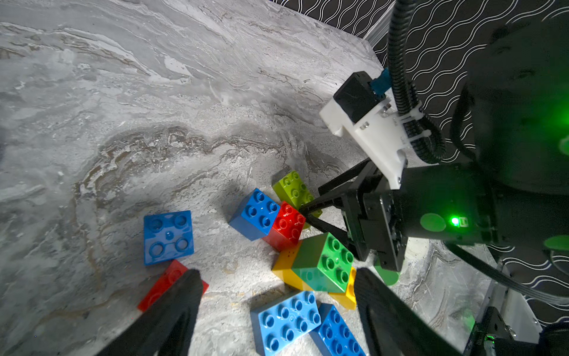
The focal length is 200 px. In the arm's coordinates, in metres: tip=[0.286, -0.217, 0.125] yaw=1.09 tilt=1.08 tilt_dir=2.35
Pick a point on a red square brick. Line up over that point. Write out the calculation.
Red square brick: pixel (288, 225)
Where the gripper would land: (218, 288)
Gap right in the picture ≈ 0.052 m
Gap up in the picture ≈ 0.051 m
Picture right, in the arm's axes = (cos(yaw), sin(yaw)) = (cos(1.09), sin(1.09)) = (0.462, 0.887)
Picture up, in the arm's axes = (-sin(yaw), cos(yaw)) = (-0.887, 0.462)
Move = gap right × picture right + gap up × picture up = 0.052 × (0.462, 0.887) + 0.051 × (-0.887, 0.462) = (-0.021, 0.070) m
Target = tip + move = (0.286, -0.217) + (-0.021, 0.070) = (0.265, -0.147) m
Length of the move = √((-0.021)² + 0.070²) = 0.073 m
Lined up to begin with (within 0.02 m)? 0.073 ≥ 0.02, so no
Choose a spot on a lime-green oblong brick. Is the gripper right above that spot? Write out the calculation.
Lime-green oblong brick: pixel (293, 187)
Where the gripper would land: (218, 288)
Gap right in the picture ≈ 0.071 m
Gap up in the picture ≈ 0.101 m
Picture right, in the arm's axes = (cos(yaw), sin(yaw)) = (cos(1.09), sin(1.09)) = (0.462, 0.887)
Picture up, in the arm's axes = (-sin(yaw), cos(yaw)) = (-0.887, 0.462)
Move = gap right × picture right + gap up × picture up = 0.071 × (0.462, 0.887) + 0.101 × (-0.887, 0.462) = (-0.057, 0.110) m
Target = tip + move = (0.286, -0.217) + (-0.057, 0.110) = (0.229, -0.107) m
Length of the move = √((-0.057)² + 0.110²) = 0.124 m
Lined up (within 0.02 m)? 0.124 ≥ 0.02, so no
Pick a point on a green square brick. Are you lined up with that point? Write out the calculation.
Green square brick: pixel (323, 262)
Where the gripper would land: (218, 288)
Gap right in the picture ≈ 0.063 m
Gap up in the picture ≈ 0.016 m
Picture right, in the arm's axes = (cos(yaw), sin(yaw)) = (cos(1.09), sin(1.09)) = (0.462, 0.887)
Picture up, in the arm's axes = (-sin(yaw), cos(yaw)) = (-0.887, 0.462)
Move = gap right × picture right + gap up × picture up = 0.063 × (0.462, 0.887) + 0.016 × (-0.887, 0.462) = (0.015, 0.063) m
Target = tip + move = (0.286, -0.217) + (0.015, 0.063) = (0.301, -0.154) m
Length of the move = √(0.015² + 0.063²) = 0.065 m
Lined up (within 0.02 m)? 0.065 ≥ 0.02, so no
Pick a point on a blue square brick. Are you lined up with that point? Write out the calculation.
Blue square brick: pixel (257, 212)
Where the gripper would land: (218, 288)
Gap right in the picture ≈ 0.016 m
Gap up in the picture ≈ 0.057 m
Picture right, in the arm's axes = (cos(yaw), sin(yaw)) = (cos(1.09), sin(1.09)) = (0.462, 0.887)
Picture up, in the arm's axes = (-sin(yaw), cos(yaw)) = (-0.887, 0.462)
Move = gap right × picture right + gap up × picture up = 0.016 × (0.462, 0.887) + 0.057 × (-0.887, 0.462) = (-0.043, 0.041) m
Target = tip + move = (0.286, -0.217) + (-0.043, 0.041) = (0.243, -0.176) m
Length of the move = √((-0.043)² + 0.041²) = 0.059 m
Lined up (within 0.02 m)? 0.059 ≥ 0.02, so no
